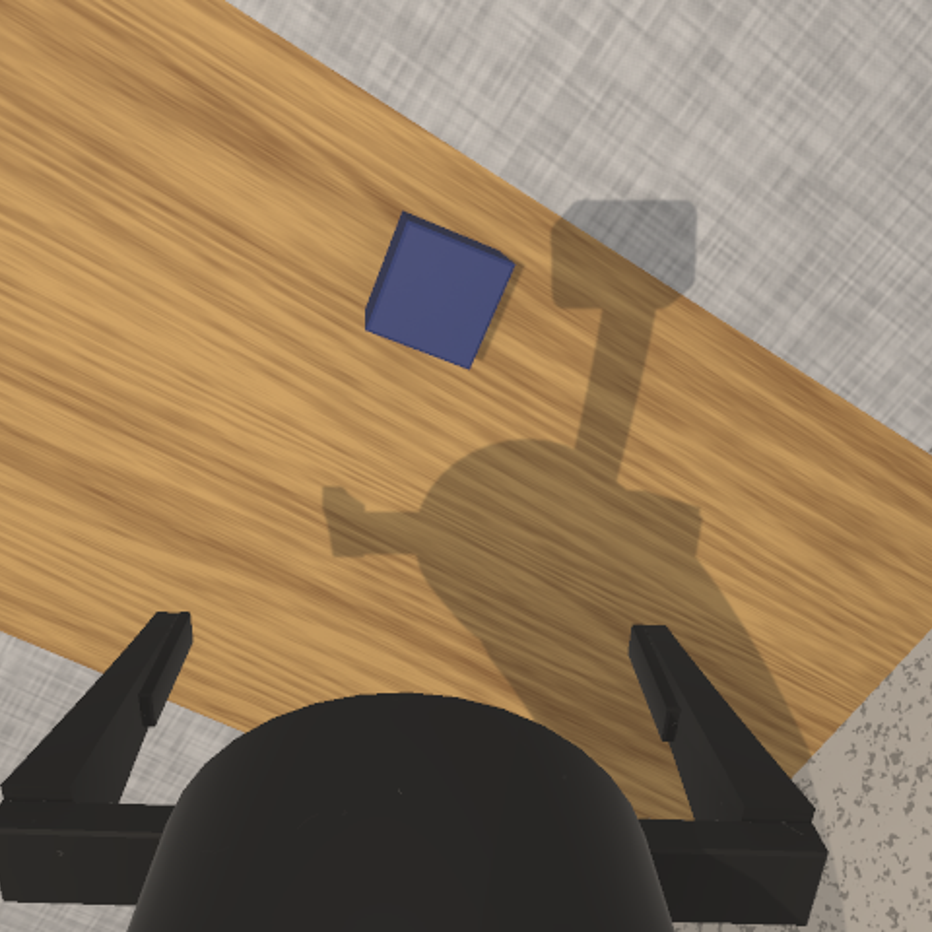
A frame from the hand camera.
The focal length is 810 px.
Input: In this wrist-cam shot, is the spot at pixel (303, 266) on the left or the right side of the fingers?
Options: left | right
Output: left
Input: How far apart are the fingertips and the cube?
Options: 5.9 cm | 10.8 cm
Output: 10.8 cm
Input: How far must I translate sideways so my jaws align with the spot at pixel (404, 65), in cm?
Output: left 0.4 cm
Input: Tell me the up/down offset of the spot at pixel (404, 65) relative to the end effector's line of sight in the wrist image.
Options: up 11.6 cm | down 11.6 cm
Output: up 11.6 cm
